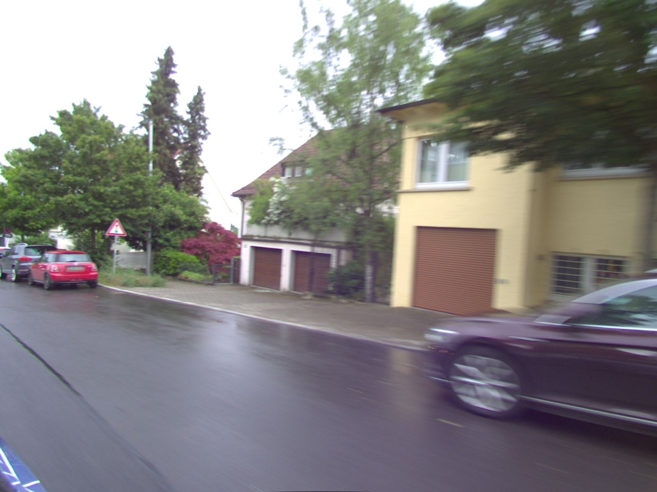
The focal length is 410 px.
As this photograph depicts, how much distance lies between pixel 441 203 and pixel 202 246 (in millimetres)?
15219

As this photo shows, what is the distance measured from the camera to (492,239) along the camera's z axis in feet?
34.0

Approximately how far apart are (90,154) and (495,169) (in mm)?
17348

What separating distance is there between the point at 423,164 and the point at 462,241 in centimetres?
265

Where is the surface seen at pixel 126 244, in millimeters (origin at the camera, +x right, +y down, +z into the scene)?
(-12997, -57, 26158)

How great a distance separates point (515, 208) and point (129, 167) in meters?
17.3

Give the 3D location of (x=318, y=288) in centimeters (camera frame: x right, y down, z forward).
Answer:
(-43, 177, 1727)

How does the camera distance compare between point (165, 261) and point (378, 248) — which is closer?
point (378, 248)

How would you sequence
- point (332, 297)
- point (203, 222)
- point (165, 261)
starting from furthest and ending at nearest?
point (203, 222) → point (165, 261) → point (332, 297)

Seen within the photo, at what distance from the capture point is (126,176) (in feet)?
63.9

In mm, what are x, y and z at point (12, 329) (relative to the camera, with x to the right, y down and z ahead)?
(-5703, 1462, 7308)

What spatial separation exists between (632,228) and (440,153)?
486 centimetres

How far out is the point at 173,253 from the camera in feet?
71.5

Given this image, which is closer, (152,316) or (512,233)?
(512,233)

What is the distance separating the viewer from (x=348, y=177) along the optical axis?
13.1 metres

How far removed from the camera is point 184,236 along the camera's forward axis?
23386 millimetres

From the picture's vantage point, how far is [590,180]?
969cm

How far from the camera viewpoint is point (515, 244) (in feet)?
32.4

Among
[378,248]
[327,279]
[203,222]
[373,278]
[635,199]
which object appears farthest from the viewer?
[203,222]

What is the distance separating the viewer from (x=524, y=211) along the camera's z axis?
31.9ft

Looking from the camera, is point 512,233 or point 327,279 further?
point 327,279

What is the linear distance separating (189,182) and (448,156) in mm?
19089

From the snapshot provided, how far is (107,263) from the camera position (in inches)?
717
